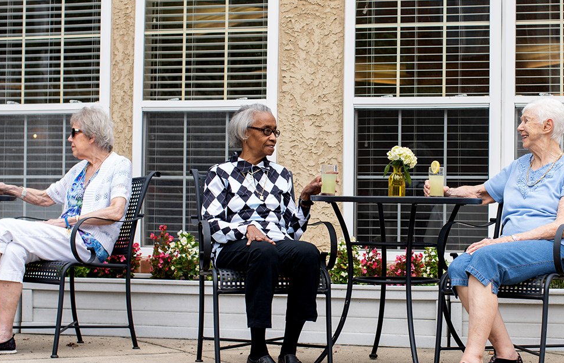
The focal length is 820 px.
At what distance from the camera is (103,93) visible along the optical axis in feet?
18.3

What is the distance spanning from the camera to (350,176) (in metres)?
5.24

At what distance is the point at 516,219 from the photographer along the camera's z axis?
12.0 feet

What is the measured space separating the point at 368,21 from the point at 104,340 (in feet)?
8.39

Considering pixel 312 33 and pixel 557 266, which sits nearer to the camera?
pixel 557 266

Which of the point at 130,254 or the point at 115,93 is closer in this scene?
the point at 130,254

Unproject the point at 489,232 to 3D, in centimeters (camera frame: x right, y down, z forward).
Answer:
(129, 32, 503)

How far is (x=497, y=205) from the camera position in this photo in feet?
16.7

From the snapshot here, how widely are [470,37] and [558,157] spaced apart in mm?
1653

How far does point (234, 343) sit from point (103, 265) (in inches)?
32.1

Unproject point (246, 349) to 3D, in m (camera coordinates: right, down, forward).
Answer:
(-0.19, 0.88, 4.30)

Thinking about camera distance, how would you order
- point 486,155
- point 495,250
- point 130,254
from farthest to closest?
point 486,155 > point 130,254 > point 495,250

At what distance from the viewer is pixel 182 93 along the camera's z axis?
5531 millimetres

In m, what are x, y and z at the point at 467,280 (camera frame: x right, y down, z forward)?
(0.80, 0.43, 3.49)

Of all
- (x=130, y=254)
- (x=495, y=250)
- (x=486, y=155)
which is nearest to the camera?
(x=495, y=250)

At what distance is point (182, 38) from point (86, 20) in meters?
0.70

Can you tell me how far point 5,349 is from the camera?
13.1 feet

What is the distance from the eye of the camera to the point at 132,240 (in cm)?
432

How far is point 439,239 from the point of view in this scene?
3.85 metres

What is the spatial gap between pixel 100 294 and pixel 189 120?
55.2 inches

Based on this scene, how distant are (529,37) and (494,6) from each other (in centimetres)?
29

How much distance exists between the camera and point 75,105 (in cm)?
563

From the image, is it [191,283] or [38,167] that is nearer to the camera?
[191,283]
